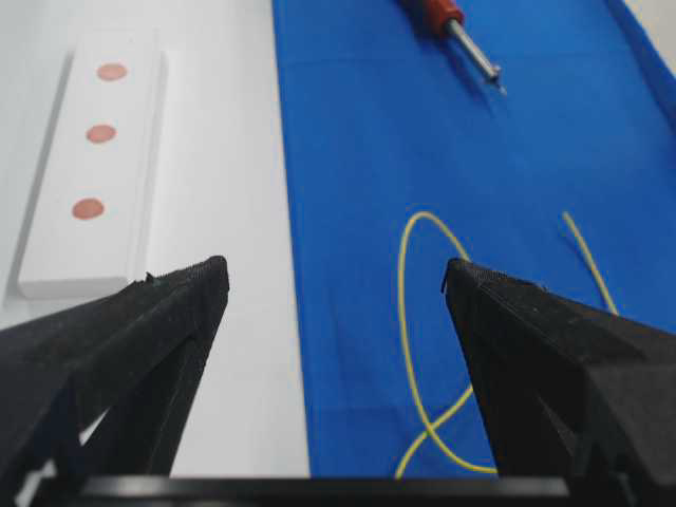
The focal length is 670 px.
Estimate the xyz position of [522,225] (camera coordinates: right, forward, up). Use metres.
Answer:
(0.115, 0.392, 0.014)

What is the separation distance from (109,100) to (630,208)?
32.8 cm

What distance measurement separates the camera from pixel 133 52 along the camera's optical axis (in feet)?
1.49

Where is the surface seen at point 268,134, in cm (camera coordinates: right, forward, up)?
(-3.7, 44.3, 7.5)

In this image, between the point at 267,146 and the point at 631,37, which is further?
the point at 631,37

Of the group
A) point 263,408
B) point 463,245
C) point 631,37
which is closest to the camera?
point 263,408

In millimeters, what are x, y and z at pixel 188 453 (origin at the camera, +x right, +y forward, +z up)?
(-58, 285, -87)

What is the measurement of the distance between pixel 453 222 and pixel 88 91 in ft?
0.80

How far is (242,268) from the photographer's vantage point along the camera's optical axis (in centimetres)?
36.1

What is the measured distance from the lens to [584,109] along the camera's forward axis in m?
0.47

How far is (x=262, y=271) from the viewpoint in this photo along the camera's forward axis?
35.9 centimetres

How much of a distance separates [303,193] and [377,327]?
10.3 centimetres

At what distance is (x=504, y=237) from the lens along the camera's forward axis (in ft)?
1.26

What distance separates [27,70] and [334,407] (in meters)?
0.32

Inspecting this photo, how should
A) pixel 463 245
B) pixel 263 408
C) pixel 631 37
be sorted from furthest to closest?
pixel 631 37
pixel 463 245
pixel 263 408

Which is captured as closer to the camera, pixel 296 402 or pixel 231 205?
pixel 296 402

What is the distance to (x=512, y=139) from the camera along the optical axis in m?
0.45

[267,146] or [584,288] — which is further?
[267,146]

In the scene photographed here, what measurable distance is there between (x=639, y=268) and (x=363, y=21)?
28.8 cm

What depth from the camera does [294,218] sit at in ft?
1.25

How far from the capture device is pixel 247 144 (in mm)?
437

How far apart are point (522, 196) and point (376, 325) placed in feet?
0.46

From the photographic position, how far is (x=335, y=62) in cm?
49.2
